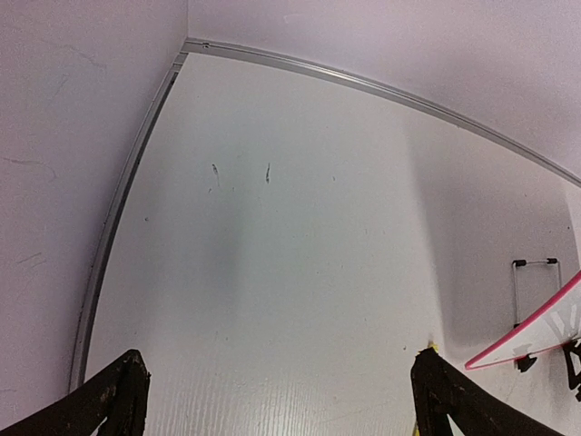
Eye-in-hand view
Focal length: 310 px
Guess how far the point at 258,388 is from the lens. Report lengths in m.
0.275
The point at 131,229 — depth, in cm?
31.0
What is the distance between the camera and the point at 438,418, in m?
0.074
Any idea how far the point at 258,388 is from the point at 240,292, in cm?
10.2
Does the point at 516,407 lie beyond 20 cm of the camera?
Yes
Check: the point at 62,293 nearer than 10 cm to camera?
No
